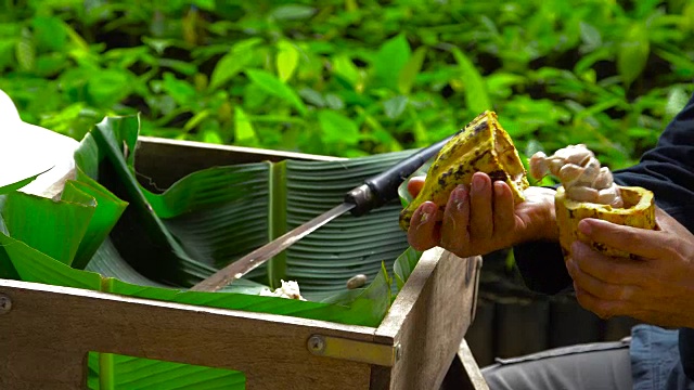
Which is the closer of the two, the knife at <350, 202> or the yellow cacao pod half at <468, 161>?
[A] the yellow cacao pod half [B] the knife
A
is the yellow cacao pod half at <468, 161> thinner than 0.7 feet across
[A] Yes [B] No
A
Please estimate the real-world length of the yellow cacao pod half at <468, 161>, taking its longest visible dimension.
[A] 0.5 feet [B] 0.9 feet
A
